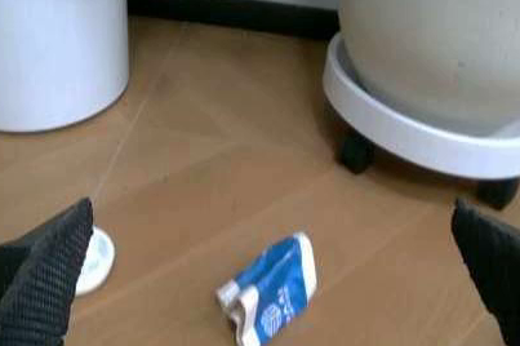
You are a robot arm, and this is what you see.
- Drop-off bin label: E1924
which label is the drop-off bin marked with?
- The drop-off bin is labelled E1924.
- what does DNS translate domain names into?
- IP addresses
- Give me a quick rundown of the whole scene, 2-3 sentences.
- A brown wood-look floor with a small blue and white packet lying on it and a round white object partly in view at the left. Behind them are a white cylindrical container and a large pale pot on a white wheeled base. Dark gripper fingers show at both sides of the frame.
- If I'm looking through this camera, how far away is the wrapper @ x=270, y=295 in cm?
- 47.7 cm.
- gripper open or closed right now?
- The gripper is open.
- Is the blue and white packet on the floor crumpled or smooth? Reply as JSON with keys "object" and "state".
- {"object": "blue and white packet", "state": "crumpled"}
